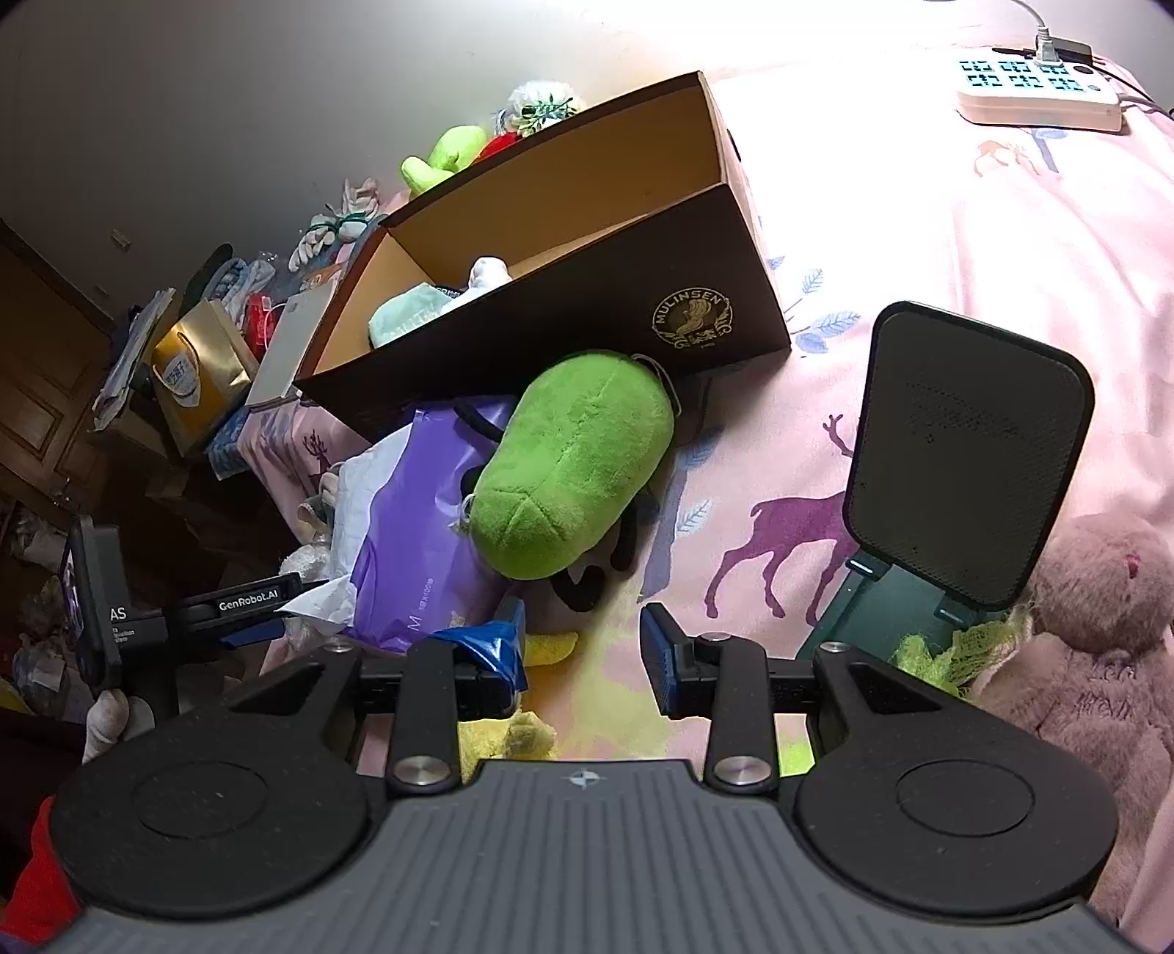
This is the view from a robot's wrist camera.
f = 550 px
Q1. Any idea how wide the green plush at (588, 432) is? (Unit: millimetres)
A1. Around 65 millimetres

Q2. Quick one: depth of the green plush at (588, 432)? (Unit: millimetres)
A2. Around 237 millimetres

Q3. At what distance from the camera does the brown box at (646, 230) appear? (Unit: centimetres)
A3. Around 22.8 centimetres

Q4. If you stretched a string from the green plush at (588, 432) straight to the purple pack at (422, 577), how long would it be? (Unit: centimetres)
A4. Around 10.4 centimetres

